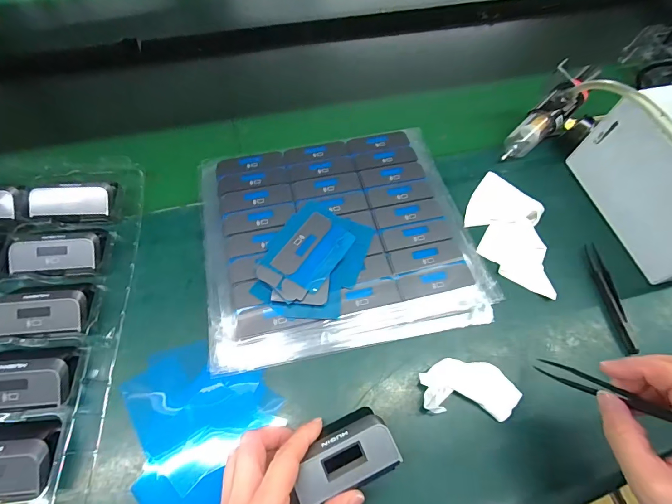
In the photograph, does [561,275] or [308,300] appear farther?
[561,275]

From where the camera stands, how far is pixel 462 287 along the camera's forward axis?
33.2 cm

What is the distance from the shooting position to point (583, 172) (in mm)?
413

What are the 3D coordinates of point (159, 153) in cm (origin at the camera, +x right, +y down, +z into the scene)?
(-20.7, -11.5, 41.1)

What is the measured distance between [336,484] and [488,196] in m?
0.327

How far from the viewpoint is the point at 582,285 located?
13.90 inches

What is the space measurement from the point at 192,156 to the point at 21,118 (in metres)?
0.405

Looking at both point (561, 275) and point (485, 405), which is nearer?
point (485, 405)

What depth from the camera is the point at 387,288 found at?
327 mm

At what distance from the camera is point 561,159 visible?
0.433 metres

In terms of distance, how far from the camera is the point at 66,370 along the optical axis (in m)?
0.280

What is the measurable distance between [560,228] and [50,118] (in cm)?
79.1

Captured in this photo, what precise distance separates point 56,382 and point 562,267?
0.467 m

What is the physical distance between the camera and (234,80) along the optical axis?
1.926 feet

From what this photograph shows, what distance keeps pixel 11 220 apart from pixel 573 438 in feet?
1.821

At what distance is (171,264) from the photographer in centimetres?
35.2

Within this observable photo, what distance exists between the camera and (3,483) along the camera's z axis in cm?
24.1

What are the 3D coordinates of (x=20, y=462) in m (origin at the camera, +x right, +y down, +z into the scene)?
(-0.220, 0.147, 0.243)

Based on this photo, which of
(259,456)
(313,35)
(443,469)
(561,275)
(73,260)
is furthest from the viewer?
(313,35)

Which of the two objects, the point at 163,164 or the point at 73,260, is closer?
the point at 73,260

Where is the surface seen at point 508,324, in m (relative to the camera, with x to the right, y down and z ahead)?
(0.165, 0.069, 0.334)

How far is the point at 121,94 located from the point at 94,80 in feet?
0.130

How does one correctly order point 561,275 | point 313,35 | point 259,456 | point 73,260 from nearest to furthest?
point 259,456, point 73,260, point 561,275, point 313,35
